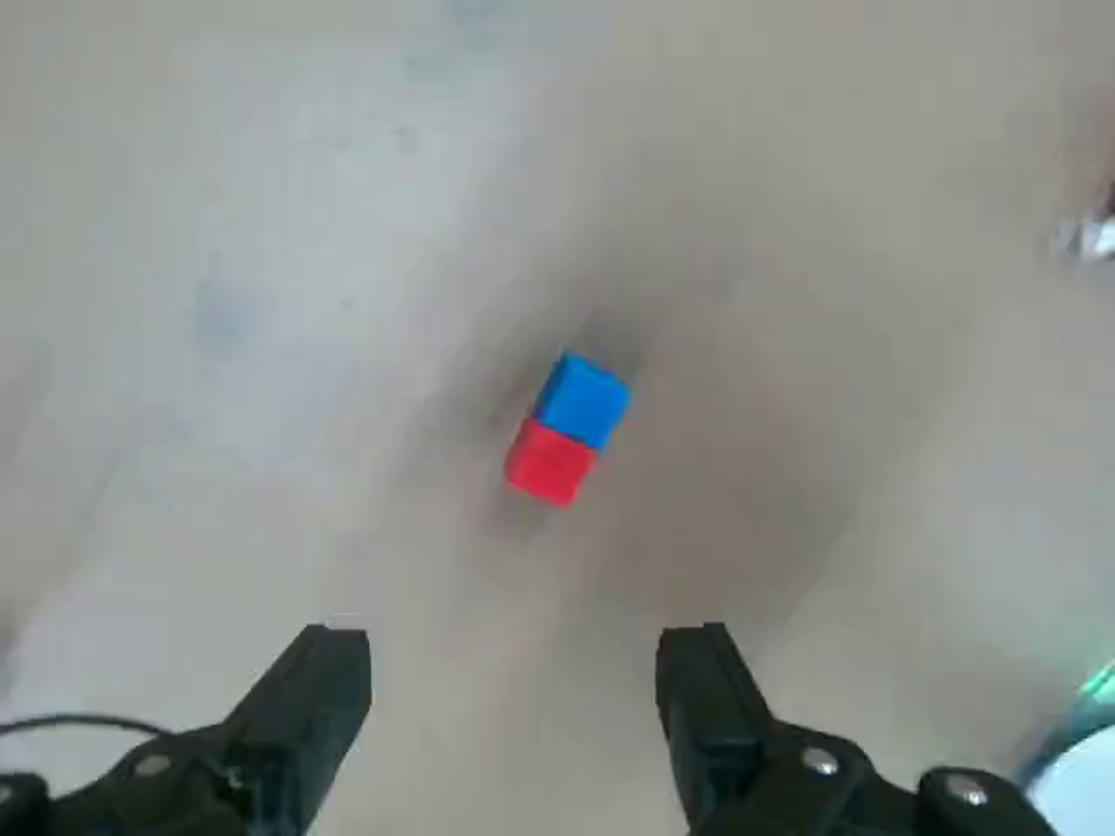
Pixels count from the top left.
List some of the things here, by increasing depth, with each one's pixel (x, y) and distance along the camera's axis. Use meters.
- blue cube: [581, 399]; 0.330 m
- red cube: [542, 462]; 0.333 m

